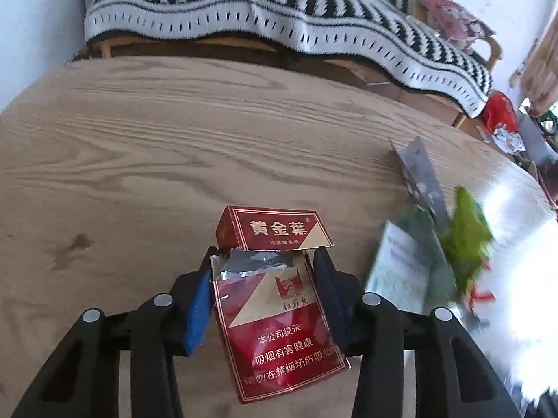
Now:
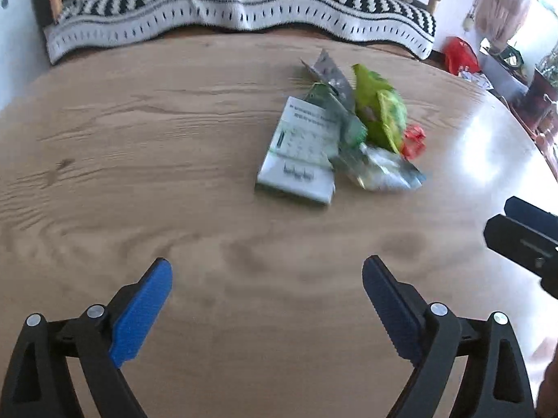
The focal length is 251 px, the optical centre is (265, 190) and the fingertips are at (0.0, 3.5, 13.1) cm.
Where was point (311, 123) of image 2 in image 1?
[404, 265]
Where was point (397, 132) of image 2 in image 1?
[476, 277]
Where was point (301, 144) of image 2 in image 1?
[391, 298]
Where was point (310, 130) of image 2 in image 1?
[401, 276]
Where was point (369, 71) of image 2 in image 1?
[472, 200]
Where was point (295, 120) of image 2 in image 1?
[391, 262]
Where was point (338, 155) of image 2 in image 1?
[422, 311]
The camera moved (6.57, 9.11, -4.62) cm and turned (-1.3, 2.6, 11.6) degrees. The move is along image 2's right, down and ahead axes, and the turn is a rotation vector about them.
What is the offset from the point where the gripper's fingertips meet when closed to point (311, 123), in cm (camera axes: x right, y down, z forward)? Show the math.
Match in image 1: (404, 265)
Lens distortion: too large to triangulate
Estimated depth ≈ 21.2 cm
Right of the camera ≈ 4.0 cm
Down from the camera ≈ -5.9 cm
From the fingertips = (right, down, depth) - fingertips = (4.0, -5.9, 21.2) - (0.0, 3.5, 13.1) = (4.0, -9.4, 8.1) cm
Between the fingers? no
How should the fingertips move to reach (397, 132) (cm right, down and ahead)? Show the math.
Match in image 1: (476, 277)
Lens distortion: too large to triangulate
Estimated depth ≈ 21.1 cm
Right of the camera ≈ 12.7 cm
Down from the camera ≈ -5.6 cm
From the fingertips = (right, down, depth) - fingertips = (12.7, -5.6, 21.1) - (0.0, 3.5, 13.1) = (12.7, -9.1, 8.0) cm
Between the fingers? no
